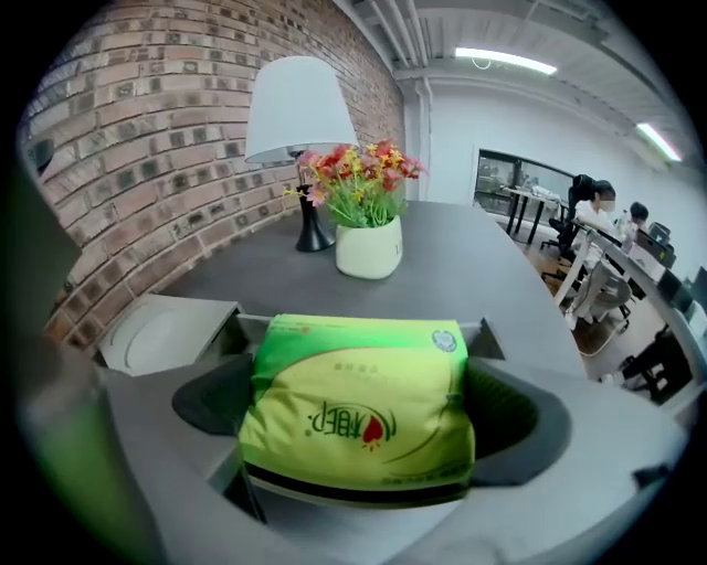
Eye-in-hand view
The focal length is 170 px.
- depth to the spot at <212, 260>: 391 mm
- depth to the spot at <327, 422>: 67 mm
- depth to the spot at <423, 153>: 2333 mm
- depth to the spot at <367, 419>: 71 mm
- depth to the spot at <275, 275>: 289 mm
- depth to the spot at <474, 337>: 115 mm
